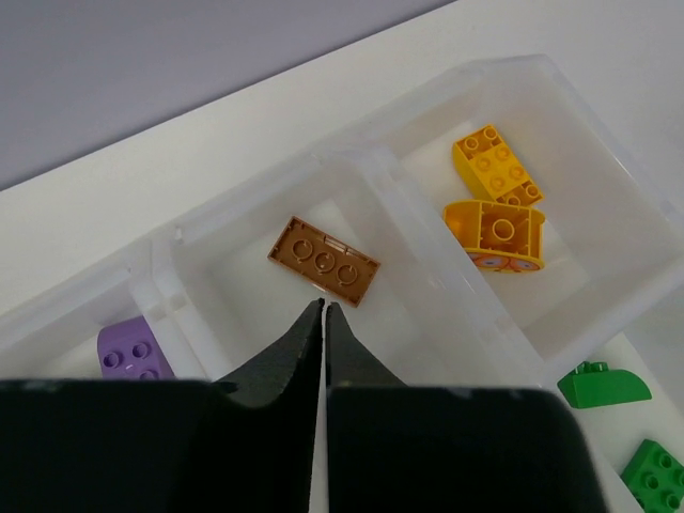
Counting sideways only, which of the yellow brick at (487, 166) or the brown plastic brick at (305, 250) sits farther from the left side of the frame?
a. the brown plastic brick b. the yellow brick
b. the yellow brick
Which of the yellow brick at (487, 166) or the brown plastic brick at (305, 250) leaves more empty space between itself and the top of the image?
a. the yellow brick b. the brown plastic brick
b. the brown plastic brick
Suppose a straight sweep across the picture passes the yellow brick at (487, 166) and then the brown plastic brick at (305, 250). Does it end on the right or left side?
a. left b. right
a. left
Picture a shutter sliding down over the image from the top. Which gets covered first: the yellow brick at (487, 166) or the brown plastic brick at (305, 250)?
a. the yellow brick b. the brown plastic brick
a. the yellow brick
